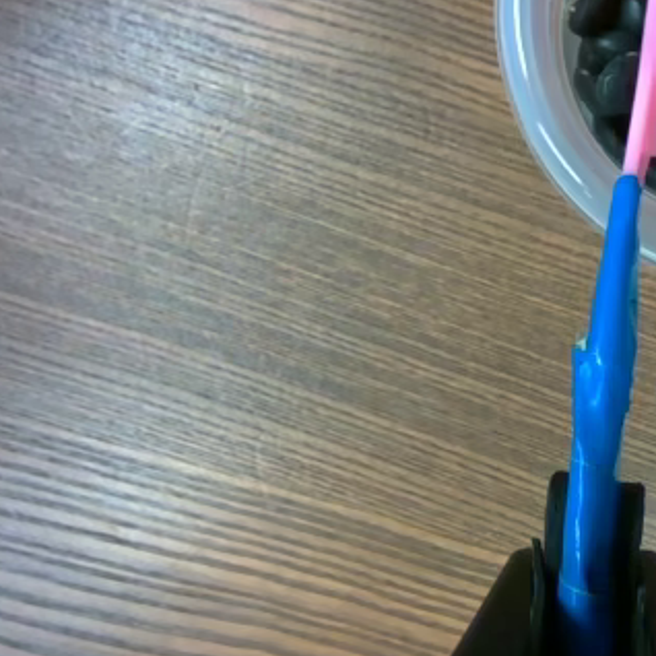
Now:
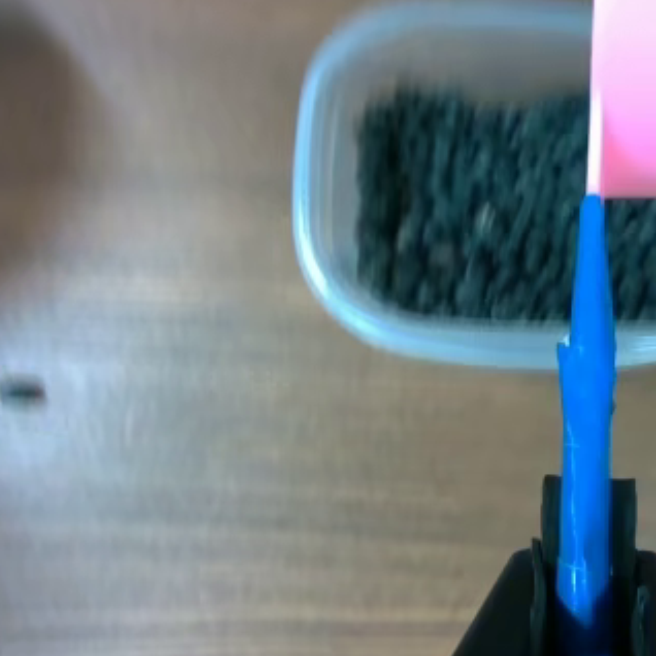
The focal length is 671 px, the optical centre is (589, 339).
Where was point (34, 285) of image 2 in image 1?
out of view
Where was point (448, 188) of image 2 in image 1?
out of view
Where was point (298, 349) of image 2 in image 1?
[444, 163]
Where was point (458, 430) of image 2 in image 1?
[645, 345]
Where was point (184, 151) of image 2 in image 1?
out of view
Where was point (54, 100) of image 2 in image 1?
out of view
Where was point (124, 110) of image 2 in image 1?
out of view
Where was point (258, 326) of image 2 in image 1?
[394, 112]
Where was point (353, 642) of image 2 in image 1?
[438, 573]
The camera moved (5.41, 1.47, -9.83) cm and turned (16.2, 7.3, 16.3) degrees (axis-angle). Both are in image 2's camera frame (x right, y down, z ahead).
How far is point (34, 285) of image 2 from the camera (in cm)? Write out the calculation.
In image 1: out of view, so can't triangulate
Depth by eye ≈ 26.1 cm
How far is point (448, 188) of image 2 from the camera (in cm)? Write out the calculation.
In image 1: out of view, so can't triangulate
Depth by eye ≈ 24.9 cm
